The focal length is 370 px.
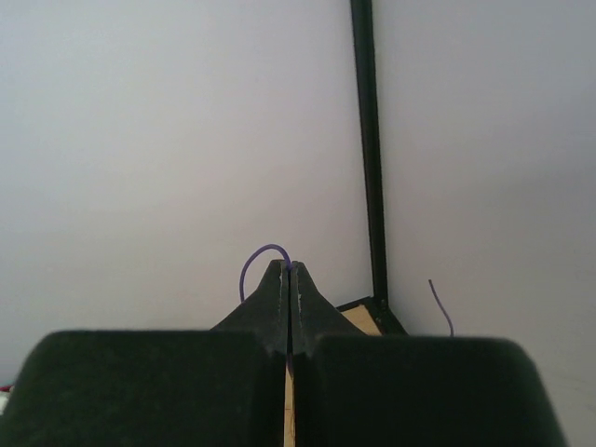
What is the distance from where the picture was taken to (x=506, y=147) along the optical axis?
395 mm

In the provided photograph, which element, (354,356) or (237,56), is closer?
(354,356)

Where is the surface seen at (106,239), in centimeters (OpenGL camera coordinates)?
(-36.7, -3.2, -69.2)

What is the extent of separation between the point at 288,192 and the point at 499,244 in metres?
0.409

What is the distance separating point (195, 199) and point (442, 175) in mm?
442

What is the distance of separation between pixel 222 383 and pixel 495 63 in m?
0.443

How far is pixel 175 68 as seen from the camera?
582 mm

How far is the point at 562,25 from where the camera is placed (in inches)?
11.83

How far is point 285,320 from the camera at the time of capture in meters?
0.087

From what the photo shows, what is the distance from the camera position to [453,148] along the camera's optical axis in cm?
49.0

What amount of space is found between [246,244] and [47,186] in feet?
1.214

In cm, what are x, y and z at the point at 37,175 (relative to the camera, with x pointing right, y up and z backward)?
(-43.8, 7.9, -60.6)

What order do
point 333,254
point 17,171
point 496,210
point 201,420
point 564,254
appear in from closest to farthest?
point 201,420 < point 564,254 < point 496,210 < point 17,171 < point 333,254

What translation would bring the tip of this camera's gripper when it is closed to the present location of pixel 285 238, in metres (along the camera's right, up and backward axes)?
(-0.026, -0.016, -0.648)

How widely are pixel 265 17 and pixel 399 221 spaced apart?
0.436 m

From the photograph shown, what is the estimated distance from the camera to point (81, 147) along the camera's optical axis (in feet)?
1.976

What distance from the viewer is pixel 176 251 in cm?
74.4

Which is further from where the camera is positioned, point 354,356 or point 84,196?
point 84,196

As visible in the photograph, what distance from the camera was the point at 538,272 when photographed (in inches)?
15.63

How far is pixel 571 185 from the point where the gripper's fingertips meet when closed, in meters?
0.316

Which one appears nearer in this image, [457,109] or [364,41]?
[457,109]

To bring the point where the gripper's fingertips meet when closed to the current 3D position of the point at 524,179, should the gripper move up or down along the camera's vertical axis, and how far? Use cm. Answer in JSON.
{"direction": "up", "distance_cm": 6.4}

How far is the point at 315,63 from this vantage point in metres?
0.633

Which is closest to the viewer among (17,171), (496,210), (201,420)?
(201,420)

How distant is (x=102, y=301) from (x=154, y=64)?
19.14 inches

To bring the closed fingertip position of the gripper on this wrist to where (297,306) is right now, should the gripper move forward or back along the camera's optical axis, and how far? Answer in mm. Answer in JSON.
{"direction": "back", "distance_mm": 54}

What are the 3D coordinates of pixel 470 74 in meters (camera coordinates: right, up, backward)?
(0.197, 0.170, -0.418)
